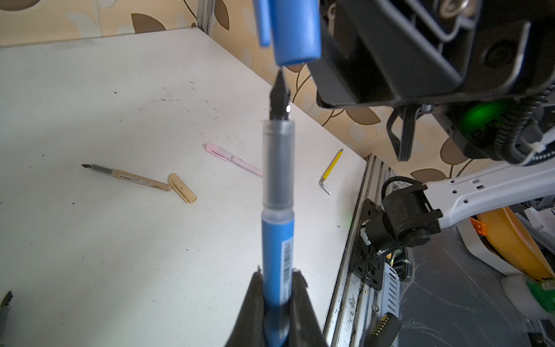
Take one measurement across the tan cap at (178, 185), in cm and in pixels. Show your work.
Physical span ≈ 6.1 cm
Edge pixels: (169, 175), (194, 202)
Span in pixels = √((194 − 169)² + (202 − 175)²) = 37 px
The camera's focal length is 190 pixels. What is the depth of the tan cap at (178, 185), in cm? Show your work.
Distance = focal length × physical span ÷ span in pixels = 190 × 6.1 ÷ 37 = 31.3 cm
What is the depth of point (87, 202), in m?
0.265
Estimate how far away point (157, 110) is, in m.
0.398
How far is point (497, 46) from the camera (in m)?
0.066
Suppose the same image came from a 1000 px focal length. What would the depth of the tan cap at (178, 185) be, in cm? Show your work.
Distance = focal length × physical span ÷ span in pixels = 1000 × 6.1 ÷ 37 = 164.9 cm
